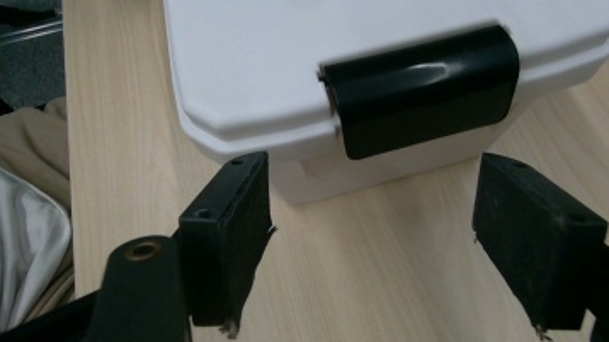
Q: If a curtain were drawn across the photo starting from the right edge, would the black latch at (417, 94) be hidden before the centre is?
(a) no (b) yes
A: b
Q: For a grab at the centre of this view, which way should the robot correct to get the black latch, left or right?
(a) left (b) right
A: b
